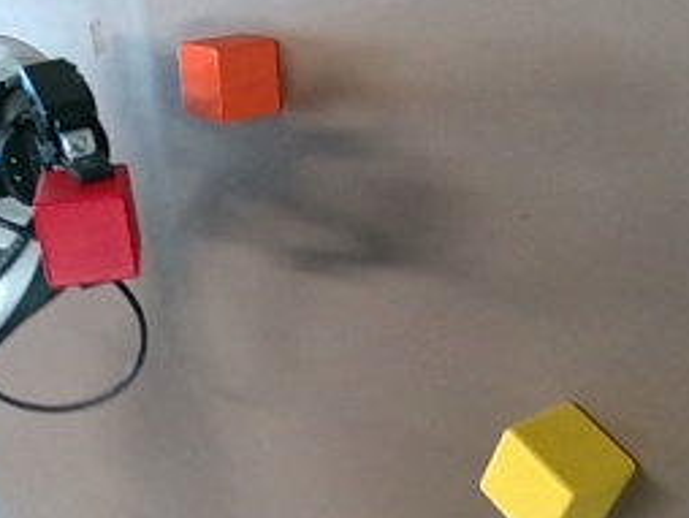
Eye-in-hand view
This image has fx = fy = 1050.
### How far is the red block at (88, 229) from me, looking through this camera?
From the lens, the red block at (88, 229) is about 604mm away.

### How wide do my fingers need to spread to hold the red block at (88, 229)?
A gripper closing on the red block at (88, 229) needs an opening of about 58mm.

